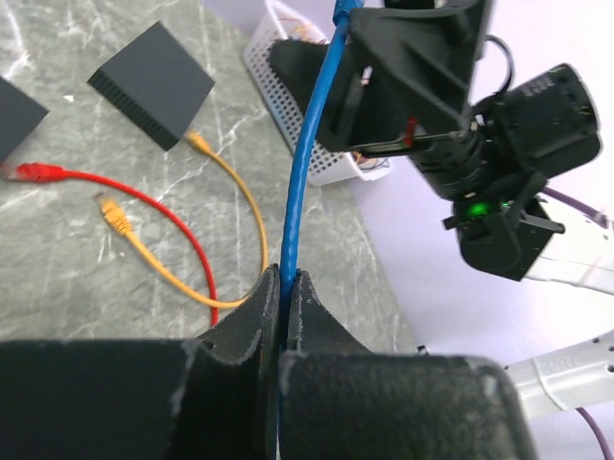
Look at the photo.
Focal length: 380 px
State how much farther from the camera point (59, 159) is than point (357, 143). Answer in inches. Leave out the unit.
3.0

Estimate the real-world distance between point (65, 115) and point (135, 124). Answer in inches. Leave out the unit.
2.8

Kindly provide the distance between point (36, 321) and point (357, 143). Answer in inches. Leave out the unit.
9.6

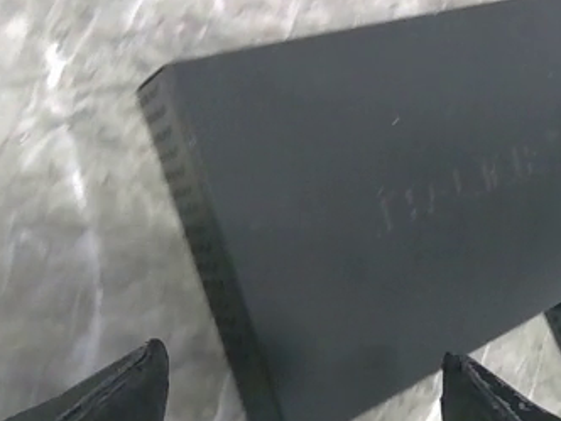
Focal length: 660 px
Estimate the real-world distance between point (206, 112) and point (115, 217). Answer in inches. Leave out the unit.
1.5

Kindly provide the distance between point (26, 242) and point (157, 410). Answer in inches. Leave out the unit.
2.1

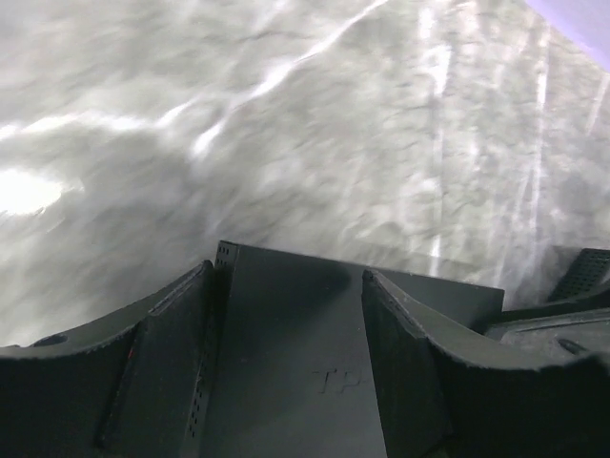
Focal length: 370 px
Estimate the real-world distance between point (510, 20) and point (280, 224). Answer in inches. Leave out the unit.
8.2

Kindly provide the distance between point (111, 30) and point (177, 135). Answer in inches. Leave out the unit.
1.7

